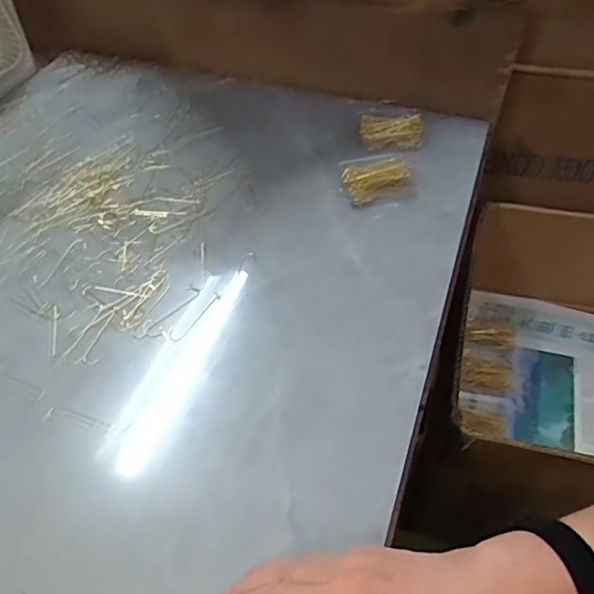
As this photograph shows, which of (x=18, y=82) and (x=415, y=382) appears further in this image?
(x=18, y=82)

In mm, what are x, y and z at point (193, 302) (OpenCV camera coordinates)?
(-92, 5, 505)

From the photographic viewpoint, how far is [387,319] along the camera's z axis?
0.49 metres

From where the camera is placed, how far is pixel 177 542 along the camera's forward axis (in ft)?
1.20

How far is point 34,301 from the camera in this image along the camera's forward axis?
50.9 cm

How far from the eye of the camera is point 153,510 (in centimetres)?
37.7

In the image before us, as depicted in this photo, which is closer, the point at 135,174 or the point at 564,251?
the point at 135,174

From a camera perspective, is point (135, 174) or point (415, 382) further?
point (135, 174)

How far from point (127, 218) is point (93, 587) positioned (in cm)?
35.2

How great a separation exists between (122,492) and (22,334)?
0.603 ft

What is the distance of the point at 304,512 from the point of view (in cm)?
37.7

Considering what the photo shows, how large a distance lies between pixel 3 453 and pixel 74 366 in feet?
0.27

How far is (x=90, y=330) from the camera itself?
48.8 centimetres

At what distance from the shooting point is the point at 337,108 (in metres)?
0.69

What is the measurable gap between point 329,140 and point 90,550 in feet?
1.61

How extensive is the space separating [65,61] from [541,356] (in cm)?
81.3

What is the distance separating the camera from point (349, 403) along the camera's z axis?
443 millimetres

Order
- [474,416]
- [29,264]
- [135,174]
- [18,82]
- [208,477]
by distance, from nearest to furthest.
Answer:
[208,477], [29,264], [135,174], [474,416], [18,82]

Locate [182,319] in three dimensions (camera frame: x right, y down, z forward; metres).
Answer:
(-0.099, 0.019, 0.493)

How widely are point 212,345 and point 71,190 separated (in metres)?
0.28

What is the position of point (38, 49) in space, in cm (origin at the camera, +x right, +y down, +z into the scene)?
(-40.0, -38.2, 88.0)

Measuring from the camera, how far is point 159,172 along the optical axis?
24.83 inches

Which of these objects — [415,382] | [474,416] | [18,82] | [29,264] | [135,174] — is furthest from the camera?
[18,82]
